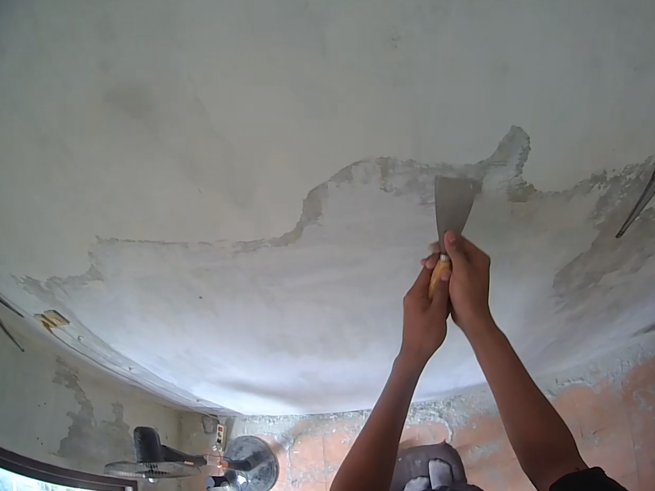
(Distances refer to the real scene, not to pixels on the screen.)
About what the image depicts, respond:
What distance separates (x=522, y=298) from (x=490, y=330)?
1.405 ft

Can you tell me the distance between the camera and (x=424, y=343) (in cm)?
37.4

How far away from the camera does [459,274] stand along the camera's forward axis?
0.372 m

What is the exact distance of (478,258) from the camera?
0.375 m

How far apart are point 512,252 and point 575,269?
0.755ft

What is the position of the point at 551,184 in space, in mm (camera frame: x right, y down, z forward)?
(323, -96, 387)

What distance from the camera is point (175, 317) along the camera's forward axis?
70.1 centimetres

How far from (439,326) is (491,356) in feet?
0.254

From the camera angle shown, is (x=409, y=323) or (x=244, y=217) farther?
(x=244, y=217)

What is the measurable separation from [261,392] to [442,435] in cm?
104.9

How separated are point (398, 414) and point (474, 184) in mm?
325

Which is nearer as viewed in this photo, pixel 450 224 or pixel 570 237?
pixel 450 224

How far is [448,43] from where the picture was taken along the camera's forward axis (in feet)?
0.824

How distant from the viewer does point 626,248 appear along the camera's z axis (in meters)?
0.516

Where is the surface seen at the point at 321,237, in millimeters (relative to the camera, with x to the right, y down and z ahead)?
(-9, -12, 485)

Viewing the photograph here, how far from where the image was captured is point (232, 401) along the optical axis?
1433 mm

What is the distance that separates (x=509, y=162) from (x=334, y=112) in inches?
9.18

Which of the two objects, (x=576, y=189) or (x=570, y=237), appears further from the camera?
(x=570, y=237)

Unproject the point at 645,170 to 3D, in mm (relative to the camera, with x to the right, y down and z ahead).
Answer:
(517, -141, 331)

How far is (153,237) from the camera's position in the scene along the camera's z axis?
1.561 ft

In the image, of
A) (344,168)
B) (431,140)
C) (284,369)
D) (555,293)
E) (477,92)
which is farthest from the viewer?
(284,369)

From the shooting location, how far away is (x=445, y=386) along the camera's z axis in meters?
1.376

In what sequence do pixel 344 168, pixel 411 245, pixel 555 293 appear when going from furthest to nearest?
pixel 555 293, pixel 411 245, pixel 344 168
